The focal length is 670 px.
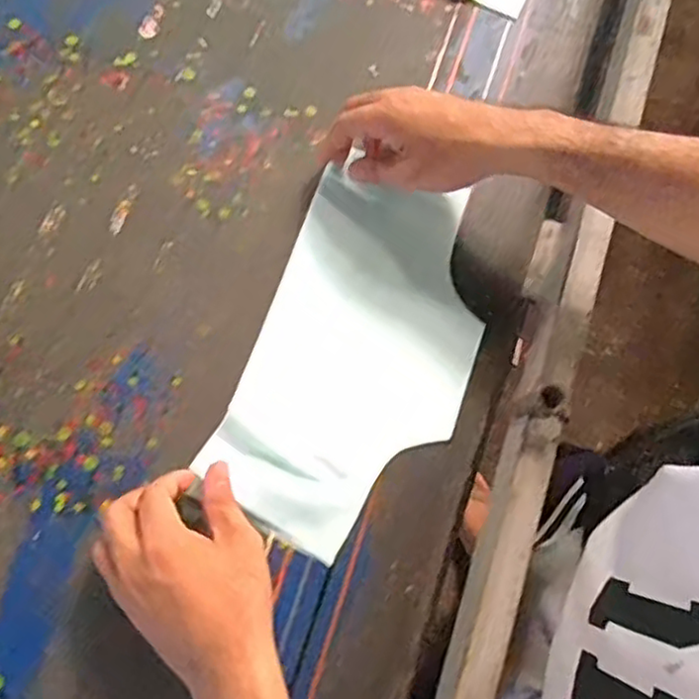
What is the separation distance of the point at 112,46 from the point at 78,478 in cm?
38.0

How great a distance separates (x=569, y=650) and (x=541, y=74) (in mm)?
473

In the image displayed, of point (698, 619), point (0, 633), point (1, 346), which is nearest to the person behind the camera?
point (698, 619)

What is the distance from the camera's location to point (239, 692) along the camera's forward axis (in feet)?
1.252

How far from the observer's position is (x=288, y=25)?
1.997 feet

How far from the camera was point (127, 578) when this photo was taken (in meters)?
0.414

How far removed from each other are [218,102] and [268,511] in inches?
13.80

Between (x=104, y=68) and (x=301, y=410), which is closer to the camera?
(x=301, y=410)

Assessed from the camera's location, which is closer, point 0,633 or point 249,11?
point 0,633

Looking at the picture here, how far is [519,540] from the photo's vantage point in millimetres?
511

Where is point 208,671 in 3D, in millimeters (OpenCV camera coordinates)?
(-82, 187, 392)

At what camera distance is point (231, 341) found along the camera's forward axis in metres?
0.529

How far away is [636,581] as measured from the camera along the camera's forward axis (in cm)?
39.6

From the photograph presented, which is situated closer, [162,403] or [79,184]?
[162,403]

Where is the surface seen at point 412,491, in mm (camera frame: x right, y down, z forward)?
(48, 108, 512)

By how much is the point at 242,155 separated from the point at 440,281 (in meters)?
0.199

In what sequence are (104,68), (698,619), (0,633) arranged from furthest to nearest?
(104,68), (0,633), (698,619)

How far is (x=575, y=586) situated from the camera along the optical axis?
0.463 m

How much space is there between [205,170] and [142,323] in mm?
141

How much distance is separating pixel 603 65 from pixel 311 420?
41.7 cm

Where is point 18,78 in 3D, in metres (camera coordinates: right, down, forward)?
(-0.292, -0.239, 0.594)

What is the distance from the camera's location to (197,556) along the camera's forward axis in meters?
0.412

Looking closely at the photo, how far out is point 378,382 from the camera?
527 mm
